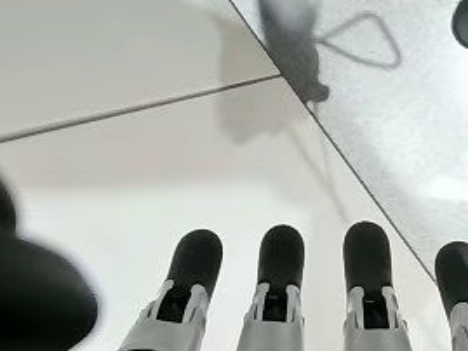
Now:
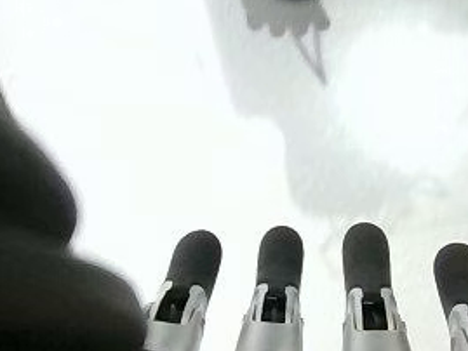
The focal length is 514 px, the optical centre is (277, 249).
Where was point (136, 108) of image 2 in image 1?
[430, 69]
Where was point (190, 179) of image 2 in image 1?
out of view
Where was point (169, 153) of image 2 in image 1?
out of view
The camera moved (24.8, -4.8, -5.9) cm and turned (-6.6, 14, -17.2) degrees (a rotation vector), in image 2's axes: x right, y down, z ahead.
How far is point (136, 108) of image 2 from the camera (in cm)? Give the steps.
Same point in image 1: (430, 69)
Lens distortion: small
With the camera's turn undone = (430, 69) rotated by (6.6, -14, 17.2) degrees = (359, 47)
Shift in x = 359 − 136 = 223 px
Pixels from centre = 359 − 277 = 82 px
Depth = (focal length × move right − pixels from centre × move ahead) / shift = (514 × 24.8 − 82 × (-5.9)) / 223 = (12747.2 − (-483.8)) / 223 = 13231 / 223 = 59.3 cm
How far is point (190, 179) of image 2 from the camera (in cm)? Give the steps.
Same point in image 1: out of view, so can't triangulate
Estimated depth ≈ 61.8 cm
